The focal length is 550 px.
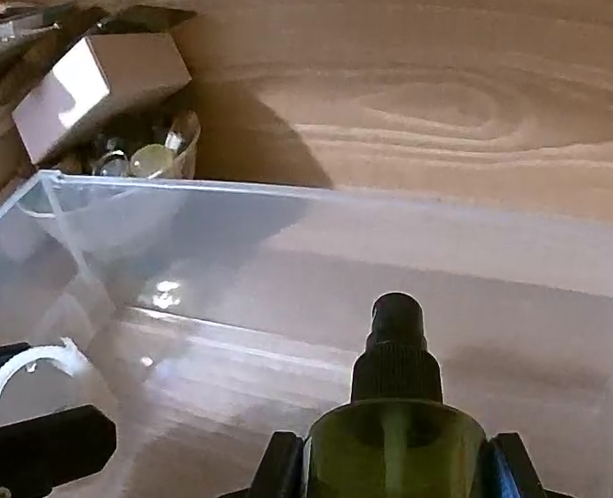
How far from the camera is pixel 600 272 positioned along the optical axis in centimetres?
16.0

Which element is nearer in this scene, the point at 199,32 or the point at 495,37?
the point at 495,37

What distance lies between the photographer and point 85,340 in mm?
252

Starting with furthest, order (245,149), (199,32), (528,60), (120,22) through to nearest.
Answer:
(245,149) > (199,32) > (120,22) > (528,60)

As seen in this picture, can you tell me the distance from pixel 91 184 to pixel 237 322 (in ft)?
0.290

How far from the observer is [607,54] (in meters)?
0.212

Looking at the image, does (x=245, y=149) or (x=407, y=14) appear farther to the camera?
(x=245, y=149)

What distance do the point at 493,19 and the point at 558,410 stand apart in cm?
17.3

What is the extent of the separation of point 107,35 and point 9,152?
0.300ft

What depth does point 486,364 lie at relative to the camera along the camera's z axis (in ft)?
0.670

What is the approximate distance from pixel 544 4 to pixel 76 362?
0.230 m

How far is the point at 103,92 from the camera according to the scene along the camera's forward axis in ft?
0.794

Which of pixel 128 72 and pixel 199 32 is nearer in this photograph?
pixel 128 72

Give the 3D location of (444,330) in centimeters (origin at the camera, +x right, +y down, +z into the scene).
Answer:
(5.2, 3.1, 20.2)

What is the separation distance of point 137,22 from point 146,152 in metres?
0.072

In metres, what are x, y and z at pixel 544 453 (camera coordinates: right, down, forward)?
(0.083, 0.072, 0.172)

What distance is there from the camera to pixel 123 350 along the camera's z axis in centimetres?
24.7

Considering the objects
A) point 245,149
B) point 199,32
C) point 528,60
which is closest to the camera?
point 528,60

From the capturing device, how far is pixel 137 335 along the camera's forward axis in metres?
0.253

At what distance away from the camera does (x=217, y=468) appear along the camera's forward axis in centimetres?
19.1

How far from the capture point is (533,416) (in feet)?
0.605

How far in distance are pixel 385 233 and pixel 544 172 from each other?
0.415 feet

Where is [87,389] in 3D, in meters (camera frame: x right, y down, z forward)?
(-0.063, 0.038, 0.144)
